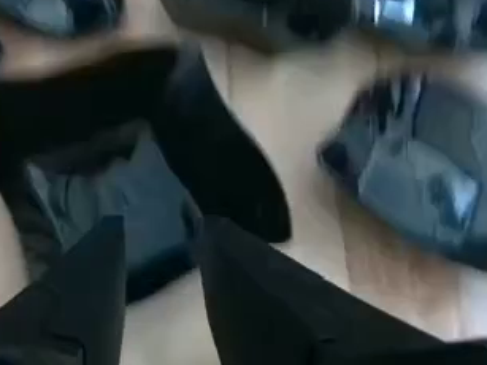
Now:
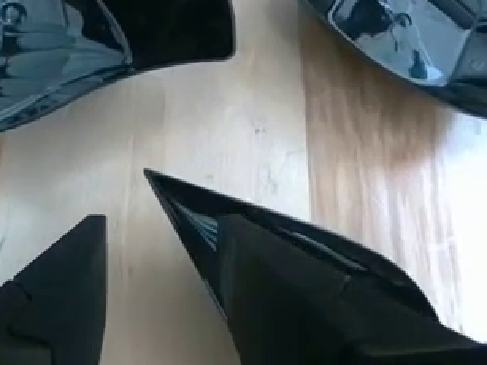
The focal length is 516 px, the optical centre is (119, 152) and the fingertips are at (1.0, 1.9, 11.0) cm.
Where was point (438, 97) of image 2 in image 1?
[455, 253]
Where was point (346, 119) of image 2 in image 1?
[381, 271]
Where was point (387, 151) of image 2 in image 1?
[418, 297]
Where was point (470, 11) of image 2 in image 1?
[475, 184]
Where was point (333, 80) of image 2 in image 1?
[368, 239]
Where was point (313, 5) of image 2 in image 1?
[346, 186]
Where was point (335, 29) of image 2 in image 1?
[366, 202]
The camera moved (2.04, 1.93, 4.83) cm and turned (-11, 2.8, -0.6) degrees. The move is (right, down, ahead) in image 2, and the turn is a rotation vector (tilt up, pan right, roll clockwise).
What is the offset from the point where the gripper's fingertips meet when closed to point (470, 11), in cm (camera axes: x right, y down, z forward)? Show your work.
Same point in image 1: (475, 184)
Lens distortion: small
Without the rotation = (475, 184) rotated by (11, -2.8, 0.6) degrees = (441, 89)
Parallax in y = 89 - 11 = 78 px
Pixels from centre = 89 - 152 = -63 px
Depth = (focal length * move down - pixels from centre * move ahead) / parallax = (516 * 1.93 - (-63) * 4.83) / 78 = (995.88 - (-304.29)) / 78 = 1300.17 / 78 = 16.7 cm
Right of the camera = (x - centre x) * depth / focal length = (470 - 119) * 16.7 / 516 = 11.4 cm
Down from the camera = (y - centre y) * depth / focal length = (11 - 152) * 16.7 / 516 = -4.6 cm
From the fingertips = (right, down, depth) - fingertips = (11.4, -4.6, 16.7) - (1.0, 1.9, 11.0) = (10.4, -6.5, 5.7) cm
Between the fingers? no
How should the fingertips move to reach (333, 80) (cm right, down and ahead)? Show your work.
Same point in image 1: (368, 239)
Lens distortion: small
Without the rotation = (368, 239) rotated by (11, -2.8, 0.6) degrees = (334, 141)
Parallax in y = 141 - 80 = 61 px
Pixels from centre = 141 - 152 = -11 px
Depth = (focal length * move down - pixels from centre * move ahead) / parallax = (516 * 1.93 - (-11) * 4.83) / 61 = (995.88 - (-53.13)) / 61 = 1049.01 / 61 = 17.2 cm
Right of the camera = (x - centre x) * depth / focal length = (333 - 119) * 17.2 / 516 = 7.1 cm
Down from the camera = (y - centre y) * depth / focal length = (80 - 152) * 17.2 / 516 = -2.4 cm
From the fingertips = (right, down, depth) - fingertips = (7.1, -2.4, 17.2) - (1.0, 1.9, 11.0) = (6.1, -4.3, 6.2) cm
Between the fingers? no
